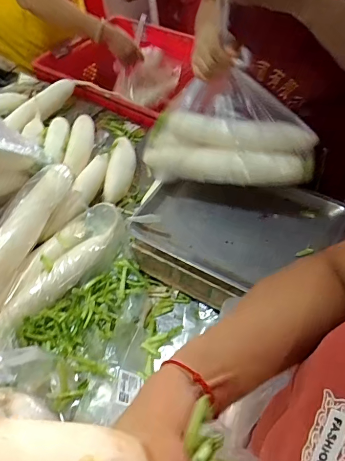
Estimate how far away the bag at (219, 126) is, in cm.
62.9
